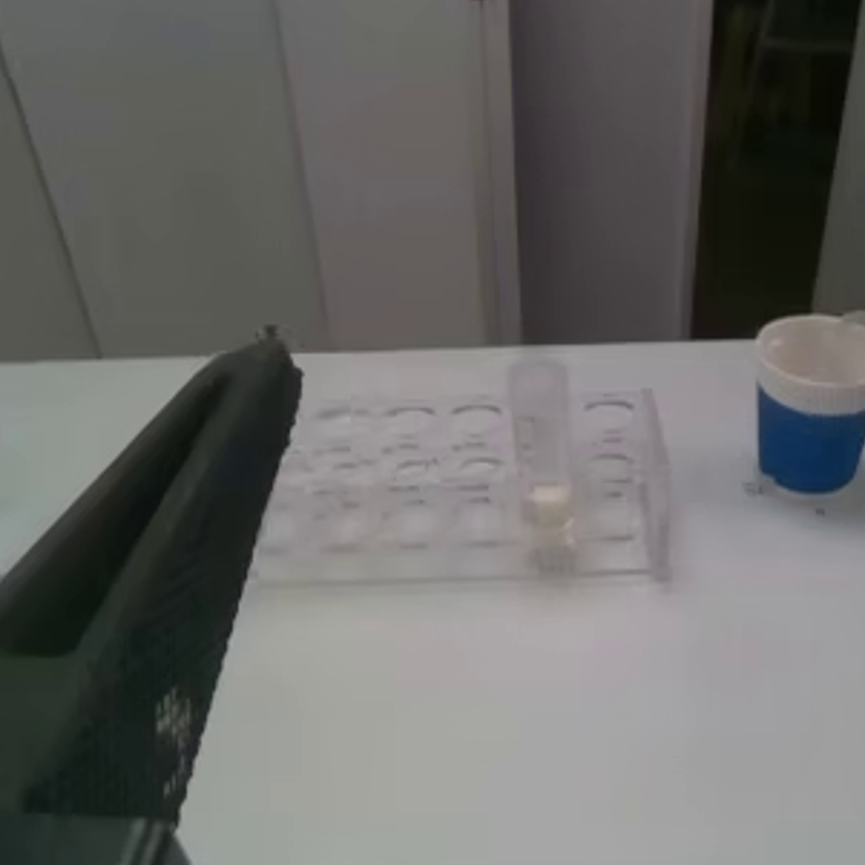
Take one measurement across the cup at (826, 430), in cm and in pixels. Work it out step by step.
Actual span ≈ 10.2 cm
Edge pixels: (826, 317), (826, 492)
Span in the image = 492 - 317 = 175 px
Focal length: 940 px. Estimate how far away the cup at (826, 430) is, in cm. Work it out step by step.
Depth = focal length · actual span / span in the image = 940 · 10.2 / 175 = 54.8 cm
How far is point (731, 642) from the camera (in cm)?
47.2
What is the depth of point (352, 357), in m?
0.696
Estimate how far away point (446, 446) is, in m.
0.501
